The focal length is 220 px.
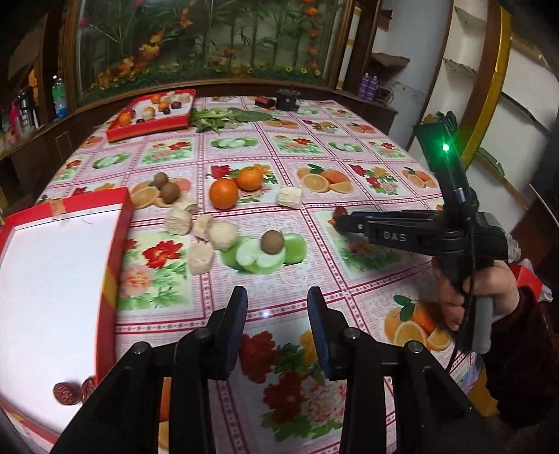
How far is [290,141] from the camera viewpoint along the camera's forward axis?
0.40m

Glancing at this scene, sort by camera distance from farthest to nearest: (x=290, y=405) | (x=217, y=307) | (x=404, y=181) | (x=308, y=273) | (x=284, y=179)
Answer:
(x=404, y=181), (x=284, y=179), (x=308, y=273), (x=217, y=307), (x=290, y=405)

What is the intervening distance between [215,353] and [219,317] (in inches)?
0.87

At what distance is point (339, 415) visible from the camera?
0.11 m

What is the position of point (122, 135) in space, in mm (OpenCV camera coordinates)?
(-333, -219, 339)

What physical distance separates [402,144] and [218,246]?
5.910ft

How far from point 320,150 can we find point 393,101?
1610mm

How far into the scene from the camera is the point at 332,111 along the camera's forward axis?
60.3 centimetres

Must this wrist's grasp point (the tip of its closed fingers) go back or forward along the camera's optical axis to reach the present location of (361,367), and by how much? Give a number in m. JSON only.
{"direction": "back", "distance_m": 0.075}

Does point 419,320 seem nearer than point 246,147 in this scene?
Yes

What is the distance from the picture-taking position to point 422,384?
4.3cm

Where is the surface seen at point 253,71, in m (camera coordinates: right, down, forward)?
(-0.149, -1.057, 1.078)

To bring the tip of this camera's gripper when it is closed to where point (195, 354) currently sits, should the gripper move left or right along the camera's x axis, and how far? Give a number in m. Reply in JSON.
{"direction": "left", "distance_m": 0.028}

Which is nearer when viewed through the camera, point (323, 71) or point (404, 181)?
point (404, 181)

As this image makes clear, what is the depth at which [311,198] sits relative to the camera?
0.919ft

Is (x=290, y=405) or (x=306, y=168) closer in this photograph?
(x=290, y=405)

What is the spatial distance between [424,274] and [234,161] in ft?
1.02

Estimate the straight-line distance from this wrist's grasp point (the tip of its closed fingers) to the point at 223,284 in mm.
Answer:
68

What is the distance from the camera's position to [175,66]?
2.936 ft

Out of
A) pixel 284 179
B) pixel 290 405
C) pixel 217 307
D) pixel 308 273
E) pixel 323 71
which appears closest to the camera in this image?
pixel 290 405

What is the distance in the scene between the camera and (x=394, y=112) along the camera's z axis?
4.414ft

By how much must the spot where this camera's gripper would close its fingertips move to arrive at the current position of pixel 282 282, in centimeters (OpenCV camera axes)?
(0.5, 0.6, 5.9)

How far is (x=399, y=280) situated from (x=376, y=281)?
32 mm

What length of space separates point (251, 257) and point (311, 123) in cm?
46.5

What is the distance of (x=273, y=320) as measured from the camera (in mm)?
164

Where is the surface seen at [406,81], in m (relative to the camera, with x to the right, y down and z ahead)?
(1.021, -1.217, 1.133)

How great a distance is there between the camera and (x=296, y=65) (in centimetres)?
113.0
